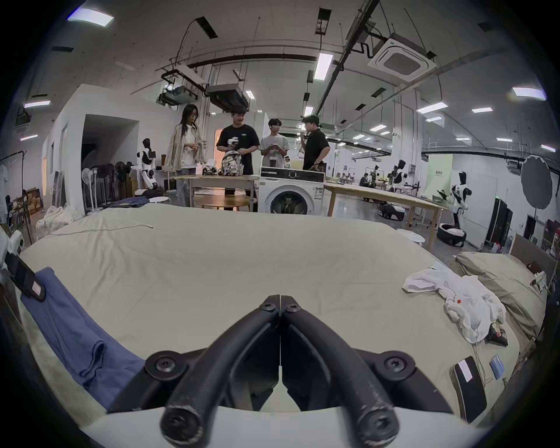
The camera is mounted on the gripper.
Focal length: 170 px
Determine whether point (324,120) or point (342,222) is closer to the camera. Use a full sentence.

Out of point (324,120) and point (342,222), closest to the camera is point (342,222).

Depth estimate for point (352,92), please. A rough figure will do. Use a full sentence.

From the lens, point (352,92) is about 19 ft away.

Is point (150,330) located more distant from the camera compared to point (393,141)? Answer yes or no.

No

distance camera point (351,175)
A rough figure will do. Use a full sentence.

In this image, the depth of point (351,175) is roughly 24 ft.

